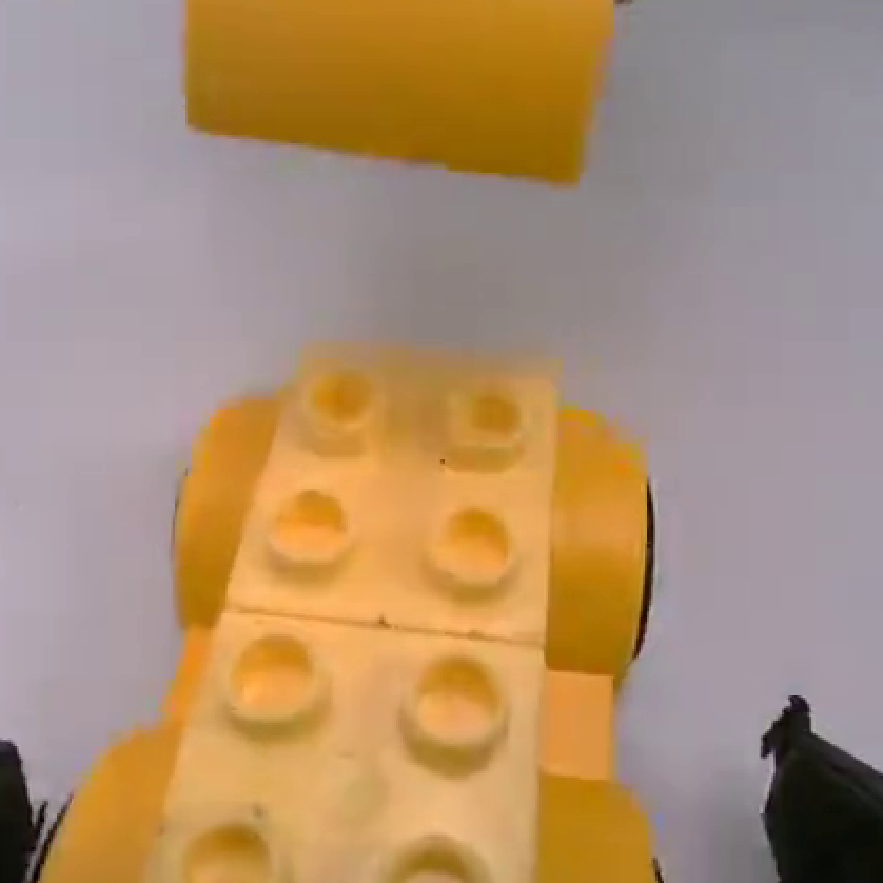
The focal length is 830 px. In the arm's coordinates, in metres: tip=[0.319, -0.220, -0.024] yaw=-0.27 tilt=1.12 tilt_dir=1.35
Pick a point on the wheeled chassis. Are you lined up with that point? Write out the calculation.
Wheeled chassis: at (390, 626)
Spot straight below the gripper: (399, 782)
Gap right in the picture ~ 0.001 m
Gap up in the picture ~ 0.007 m
Picture right, in the arm's axes = (cos(yaw), sin(yaw)) = (cos(-0.27), sin(-0.27)) = (0.964, -0.267)
Picture up, in the arm's axes = (-sin(yaw), cos(yaw)) = (0.267, 0.964)
Move = gap right * picture right + gap up * picture up = 0.001 * (0.964, -0.267) + 0.007 * (0.267, 0.964) = (0.003, 0.006) m
Target = tip + move = (0.319, -0.220) + (0.003, 0.006) = (0.322, -0.214) m
Distance to move = sqrt(0.003**2 + 0.006**2) = 0.007 m
Lined up (within 0.02 m)? 0.007 < 0.02, so yes
